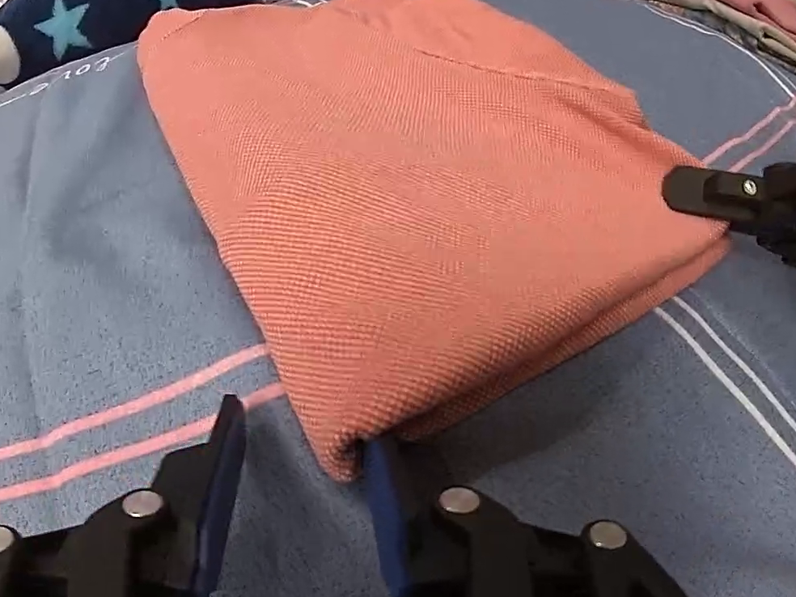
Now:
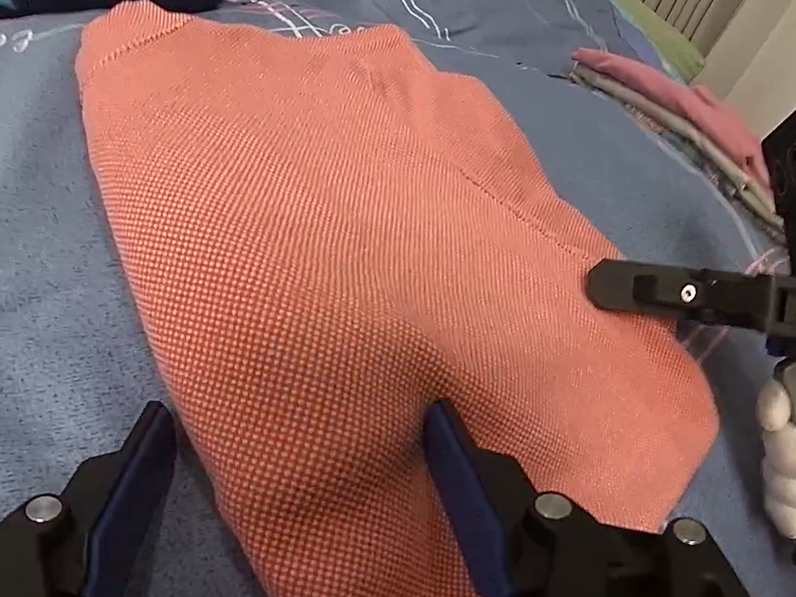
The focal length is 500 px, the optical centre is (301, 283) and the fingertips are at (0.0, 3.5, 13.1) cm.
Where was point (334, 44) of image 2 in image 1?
[331, 4]
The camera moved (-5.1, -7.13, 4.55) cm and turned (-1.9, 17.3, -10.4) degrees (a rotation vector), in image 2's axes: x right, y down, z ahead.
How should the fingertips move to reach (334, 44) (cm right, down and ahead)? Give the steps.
Match in image 1: (331, 4)
Lens distortion: too large to triangulate
Depth by eye ~ 24.1 cm
Right of the camera ~ 1.7 cm
Down from the camera ~ -12.5 cm
From the fingertips = (right, down, depth) - fingertips = (1.7, -12.5, 24.1) - (0.0, 3.5, 13.1) = (1.7, -16.0, 11.0) cm
Would closing now pinch that exact spot? no
